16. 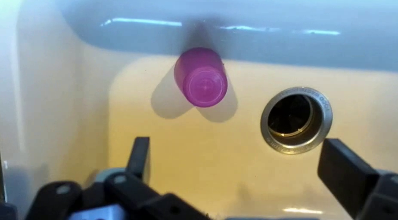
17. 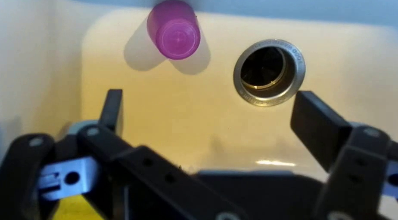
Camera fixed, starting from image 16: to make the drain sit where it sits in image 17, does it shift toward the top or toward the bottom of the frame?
toward the top

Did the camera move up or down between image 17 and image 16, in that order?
up

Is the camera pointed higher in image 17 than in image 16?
no

